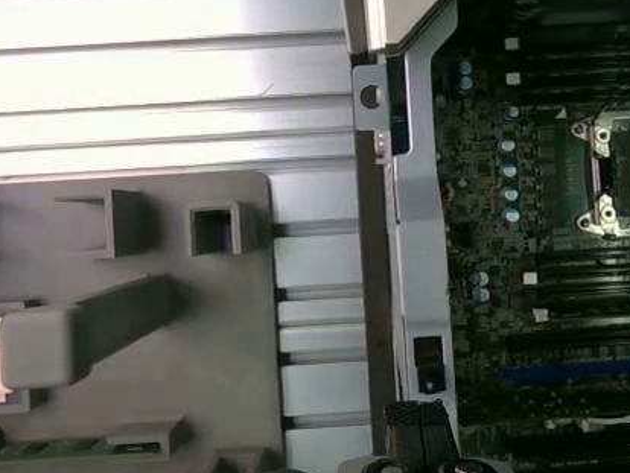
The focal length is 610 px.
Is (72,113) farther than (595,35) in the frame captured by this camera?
Yes

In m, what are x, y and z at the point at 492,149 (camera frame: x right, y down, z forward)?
(0.105, -0.051, 0.347)

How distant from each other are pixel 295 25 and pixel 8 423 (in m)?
0.300

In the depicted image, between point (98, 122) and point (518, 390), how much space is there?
11.71 inches

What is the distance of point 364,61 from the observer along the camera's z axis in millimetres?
329

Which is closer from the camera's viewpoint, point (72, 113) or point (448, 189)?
point (448, 189)

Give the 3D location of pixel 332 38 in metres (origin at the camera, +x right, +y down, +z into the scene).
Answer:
(0.011, -0.124, 0.372)

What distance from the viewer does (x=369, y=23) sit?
0.706 ft

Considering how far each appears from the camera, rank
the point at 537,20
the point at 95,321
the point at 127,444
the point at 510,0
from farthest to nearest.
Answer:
the point at 127,444 > the point at 537,20 > the point at 510,0 > the point at 95,321

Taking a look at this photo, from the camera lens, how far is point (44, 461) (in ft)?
1.207

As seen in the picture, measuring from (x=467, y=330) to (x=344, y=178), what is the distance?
0.118 metres

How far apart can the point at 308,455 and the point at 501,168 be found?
8.32 inches

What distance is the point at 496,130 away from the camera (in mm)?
346

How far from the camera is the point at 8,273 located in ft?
1.281

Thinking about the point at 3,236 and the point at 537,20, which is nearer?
the point at 537,20

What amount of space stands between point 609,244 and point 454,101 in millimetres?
126

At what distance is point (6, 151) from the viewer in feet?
1.295

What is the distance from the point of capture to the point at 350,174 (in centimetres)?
37.5

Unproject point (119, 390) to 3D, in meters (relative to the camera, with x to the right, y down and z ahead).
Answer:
(-0.118, 0.093, 0.388)

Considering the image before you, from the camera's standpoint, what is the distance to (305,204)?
379 millimetres

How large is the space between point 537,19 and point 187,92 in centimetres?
21.7

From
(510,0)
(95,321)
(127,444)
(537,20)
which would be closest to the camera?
(95,321)

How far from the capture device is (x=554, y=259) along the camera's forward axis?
34.3 centimetres
